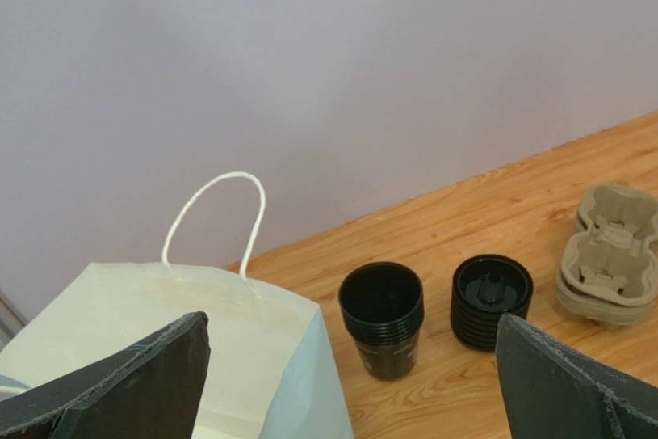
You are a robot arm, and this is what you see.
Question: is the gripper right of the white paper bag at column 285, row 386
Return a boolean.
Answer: true

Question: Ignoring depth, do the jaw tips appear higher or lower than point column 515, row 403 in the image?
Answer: higher

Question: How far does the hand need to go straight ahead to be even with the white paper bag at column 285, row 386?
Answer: 7.2 cm

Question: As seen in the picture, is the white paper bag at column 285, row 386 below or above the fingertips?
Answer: below

